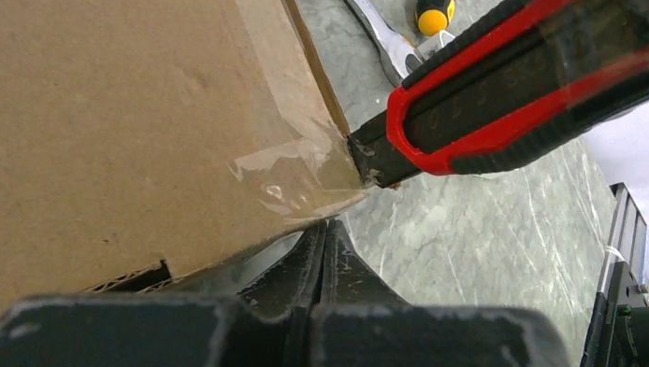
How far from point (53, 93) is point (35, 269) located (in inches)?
1.44

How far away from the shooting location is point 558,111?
7.8cm

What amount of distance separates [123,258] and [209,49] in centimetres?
5.8

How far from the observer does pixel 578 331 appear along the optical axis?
1.053 ft

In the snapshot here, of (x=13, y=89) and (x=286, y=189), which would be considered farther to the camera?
(x=286, y=189)

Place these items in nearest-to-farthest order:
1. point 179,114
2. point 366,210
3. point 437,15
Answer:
point 179,114
point 366,210
point 437,15

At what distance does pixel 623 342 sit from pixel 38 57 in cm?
44.3

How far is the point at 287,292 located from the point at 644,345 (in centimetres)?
39.9

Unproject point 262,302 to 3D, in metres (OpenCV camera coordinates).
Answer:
(-0.011, 0.021, 0.074)

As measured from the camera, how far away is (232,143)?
0.109m

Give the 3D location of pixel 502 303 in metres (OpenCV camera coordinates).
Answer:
(0.119, 0.080, 0.263)

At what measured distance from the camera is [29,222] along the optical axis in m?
0.081

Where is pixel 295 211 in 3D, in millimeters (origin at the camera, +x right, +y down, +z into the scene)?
(-8, 8, 116)

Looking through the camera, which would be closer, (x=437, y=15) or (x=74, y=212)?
(x=74, y=212)

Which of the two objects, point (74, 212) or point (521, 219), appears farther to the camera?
point (521, 219)

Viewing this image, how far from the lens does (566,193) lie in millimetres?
407

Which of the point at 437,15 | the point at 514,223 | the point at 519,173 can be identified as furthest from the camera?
the point at 519,173

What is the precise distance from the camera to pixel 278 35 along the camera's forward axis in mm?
124

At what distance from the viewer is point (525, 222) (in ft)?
1.062

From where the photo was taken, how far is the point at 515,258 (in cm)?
29.4

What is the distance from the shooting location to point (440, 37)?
0.286 m

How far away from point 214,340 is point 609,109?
0.078m

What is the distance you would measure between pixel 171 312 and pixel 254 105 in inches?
3.43
